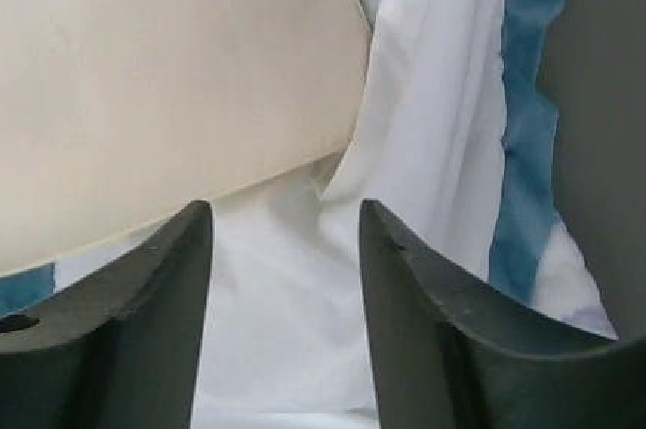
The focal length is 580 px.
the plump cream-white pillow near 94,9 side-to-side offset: left 8.6 centimeters
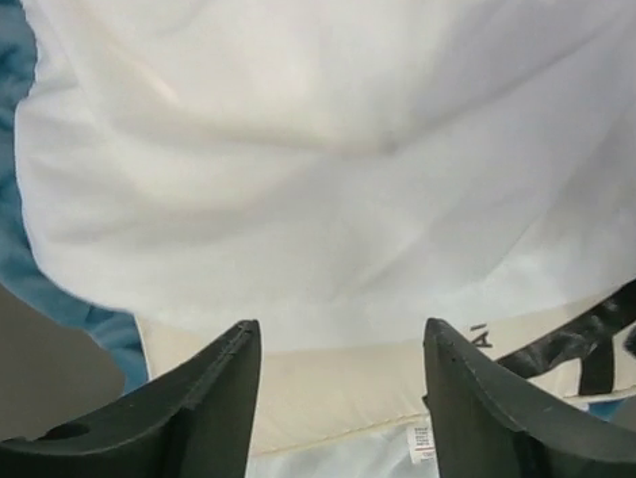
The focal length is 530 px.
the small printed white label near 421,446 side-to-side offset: right 4.3 centimeters
